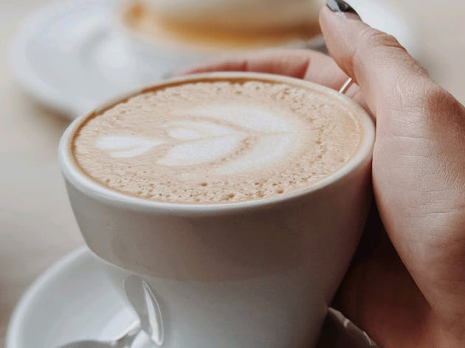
[INFO] viewer distance to the white ceramic cup at (x=228, y=265): 16.2 inches
[INFO] camera depth of point (x=459, y=158): 17.2 inches
[INFO] point (x=455, y=117) range from camera: 17.6 inches
[INFO] point (x=88, y=156) z distance from camera: 17.1 inches
[INFO] the white ceramic cup at (x=228, y=265) to point (x=88, y=156) dist: 2.7 inches
[INFO] point (x=142, y=278) camera depth: 16.7 inches
